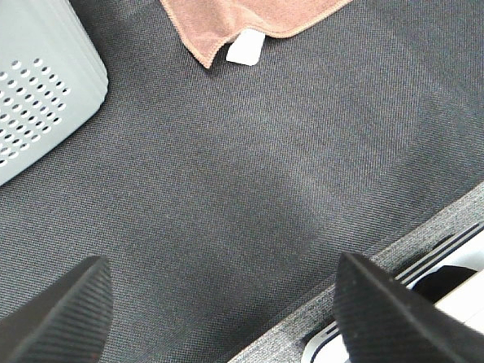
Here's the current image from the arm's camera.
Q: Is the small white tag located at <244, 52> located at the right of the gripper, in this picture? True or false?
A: True.
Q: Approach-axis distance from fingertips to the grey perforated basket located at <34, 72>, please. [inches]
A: 6.6 in in the pointing direction.
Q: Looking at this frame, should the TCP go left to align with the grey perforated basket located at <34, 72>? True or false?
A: True.
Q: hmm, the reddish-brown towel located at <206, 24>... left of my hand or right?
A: Easy: left.
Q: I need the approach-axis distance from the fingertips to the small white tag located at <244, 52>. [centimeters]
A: The small white tag located at <244, 52>: 25.9 cm.
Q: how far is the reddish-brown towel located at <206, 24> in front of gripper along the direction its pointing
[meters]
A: Something like 0.286 m.
